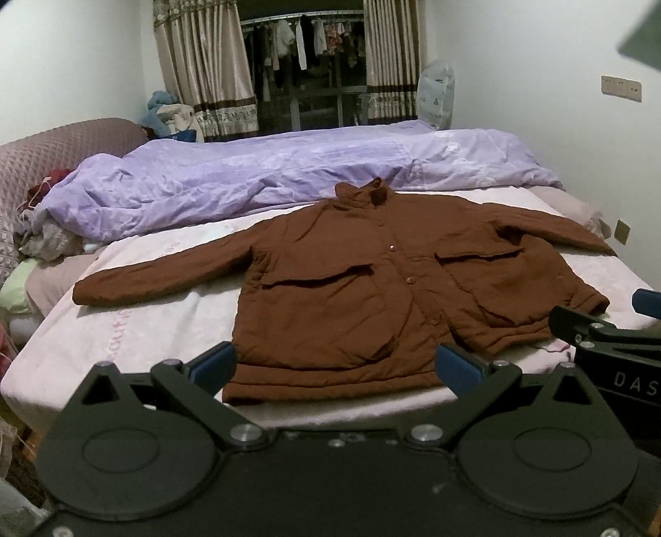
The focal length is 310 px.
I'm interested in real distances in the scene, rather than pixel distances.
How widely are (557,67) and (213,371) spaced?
192.0 centimetres

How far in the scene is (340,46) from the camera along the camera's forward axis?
2748 mm

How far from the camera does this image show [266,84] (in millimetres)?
3076

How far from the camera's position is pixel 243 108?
7.616 ft

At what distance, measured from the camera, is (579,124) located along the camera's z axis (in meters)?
1.07

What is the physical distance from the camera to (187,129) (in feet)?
7.32

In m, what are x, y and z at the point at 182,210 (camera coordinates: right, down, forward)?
(-0.445, -0.171, 0.791)

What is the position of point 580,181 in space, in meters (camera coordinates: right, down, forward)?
(1.244, -0.457, 1.185)

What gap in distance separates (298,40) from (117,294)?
321.0 cm

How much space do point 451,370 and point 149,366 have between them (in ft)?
1.34

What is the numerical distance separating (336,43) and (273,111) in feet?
3.85

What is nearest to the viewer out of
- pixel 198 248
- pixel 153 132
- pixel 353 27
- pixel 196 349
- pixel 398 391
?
pixel 398 391

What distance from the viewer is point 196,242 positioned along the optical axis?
2.285ft

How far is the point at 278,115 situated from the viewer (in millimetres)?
3509

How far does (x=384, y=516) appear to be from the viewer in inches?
1.48

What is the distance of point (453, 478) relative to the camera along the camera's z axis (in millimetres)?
44

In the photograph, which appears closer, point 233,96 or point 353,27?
point 233,96

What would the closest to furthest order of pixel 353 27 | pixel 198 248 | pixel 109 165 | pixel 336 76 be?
pixel 198 248
pixel 109 165
pixel 353 27
pixel 336 76

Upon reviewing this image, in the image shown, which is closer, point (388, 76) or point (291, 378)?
point (291, 378)

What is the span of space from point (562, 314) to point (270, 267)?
1.461 ft

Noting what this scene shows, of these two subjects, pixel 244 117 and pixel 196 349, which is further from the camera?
pixel 244 117

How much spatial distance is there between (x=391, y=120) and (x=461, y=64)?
0.86 meters

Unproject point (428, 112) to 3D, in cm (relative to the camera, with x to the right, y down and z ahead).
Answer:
(81.5, -144.2, 247.5)
